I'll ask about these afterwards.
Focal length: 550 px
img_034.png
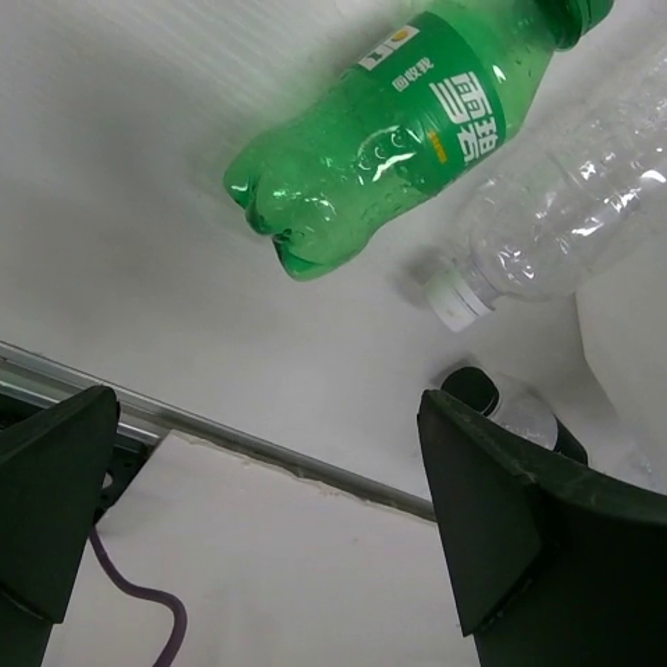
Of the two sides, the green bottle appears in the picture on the right.
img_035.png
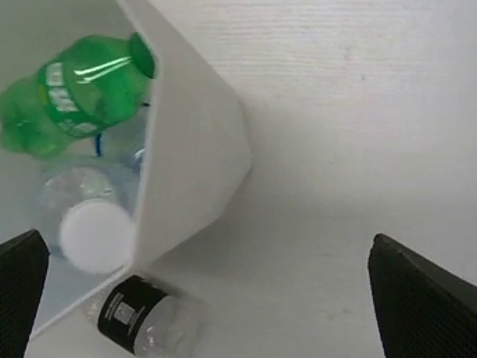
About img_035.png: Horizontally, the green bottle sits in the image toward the left.
